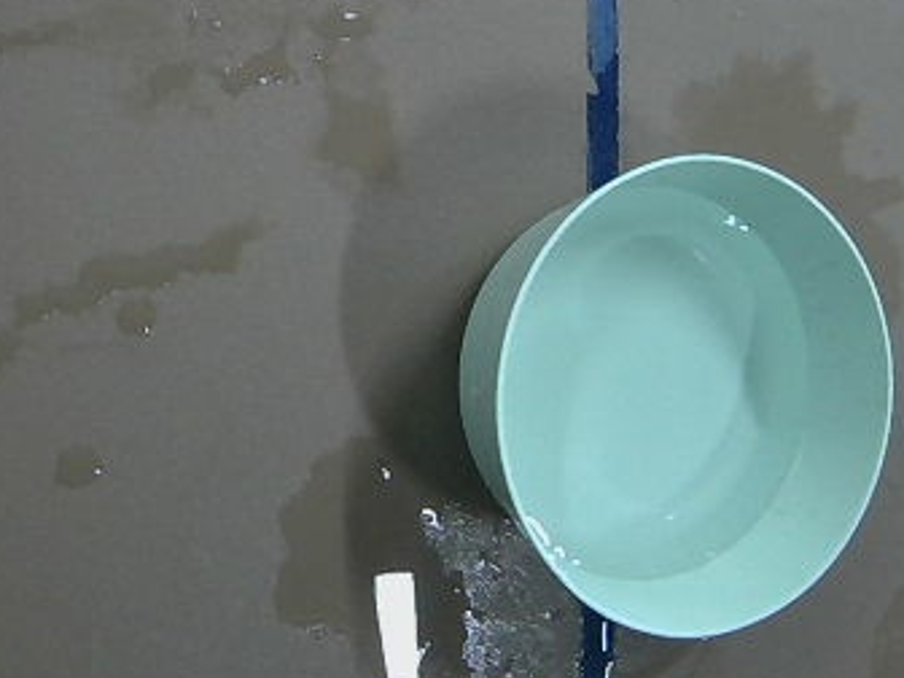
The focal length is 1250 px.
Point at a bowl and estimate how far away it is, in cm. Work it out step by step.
Location: (679, 343)
Edge pixels: (580, 204), (803, 594)
Size in pixels = sqrt((803 - 580)^2 + (594 - 204)^2) = 449 px
True size ≈ 11.7 cm
Distance = focal length * true size / size in pixels = 1250 * 11.7 / 449 = 32.6 cm
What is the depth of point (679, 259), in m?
0.35
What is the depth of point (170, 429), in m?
0.30
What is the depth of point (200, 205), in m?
0.31
